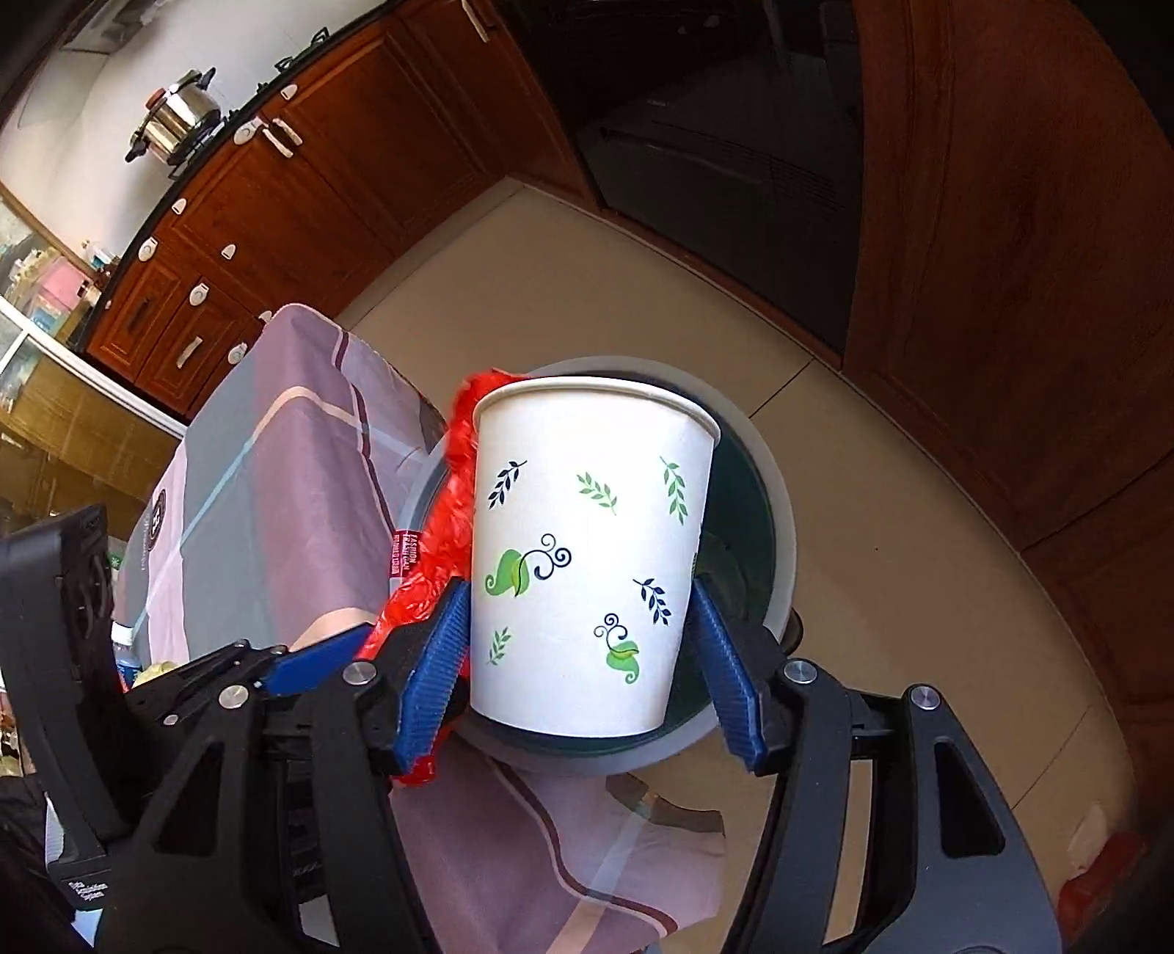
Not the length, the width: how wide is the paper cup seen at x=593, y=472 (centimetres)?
5.5cm

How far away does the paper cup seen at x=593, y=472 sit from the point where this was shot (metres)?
0.098m

